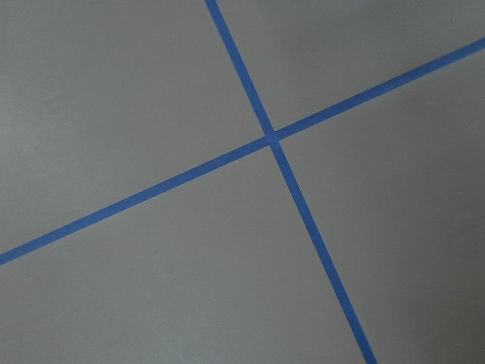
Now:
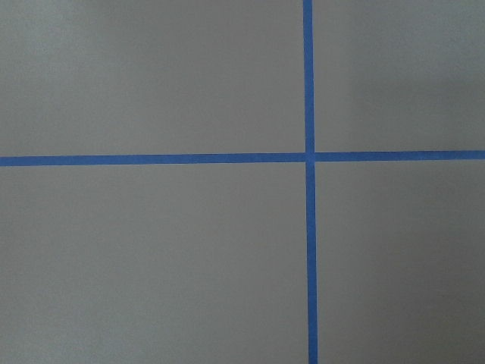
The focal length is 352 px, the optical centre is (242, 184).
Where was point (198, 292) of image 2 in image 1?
[218, 319]
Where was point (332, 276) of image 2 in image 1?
[345, 248]
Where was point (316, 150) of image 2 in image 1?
[275, 128]
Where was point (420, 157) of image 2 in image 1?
[385, 89]
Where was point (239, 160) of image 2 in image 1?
[202, 172]
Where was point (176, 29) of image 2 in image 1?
[85, 69]
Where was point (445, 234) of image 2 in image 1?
[446, 157]
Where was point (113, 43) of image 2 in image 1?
[32, 111]
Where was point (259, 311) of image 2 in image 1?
[286, 313]
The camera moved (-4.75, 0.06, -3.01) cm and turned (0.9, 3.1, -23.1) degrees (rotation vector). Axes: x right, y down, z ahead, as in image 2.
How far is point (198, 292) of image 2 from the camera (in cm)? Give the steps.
Same point in image 1: (218, 319)
Lens distortion: small
With the camera's turn undone = (218, 319) rotated by (-0.9, -3.1, 23.1) degrees = (146, 302)
Shift in x = 146 - 198 = -52 px
Pixels from centre = 146 - 242 = -96 px
Depth = (focal length × move right - pixels from centre × move ahead) / shift = (352 × (-4.75) - (-96) × (-3.01)) / (-52) = (-1672 - 288.96) / (-52) = -1960.96 / (-52) = 37.7 cm
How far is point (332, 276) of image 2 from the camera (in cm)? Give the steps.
Same point in image 1: (345, 248)
Lens distortion: small
With the camera's turn undone = (345, 248) rotated by (-0.9, -3.1, 23.1) degrees = (291, 284)
Shift in x = 291 - 332 = -41 px
Pixels from centre = 291 - 242 = 49 px
Depth = (focal length × move right - pixels from centre × move ahead) / shift = (352 × (-4.75) - 49 × (-3.01)) / (-41) = (-1672 - (-147.49)) / (-41) = -1524.51 / (-41) = 37.2 cm
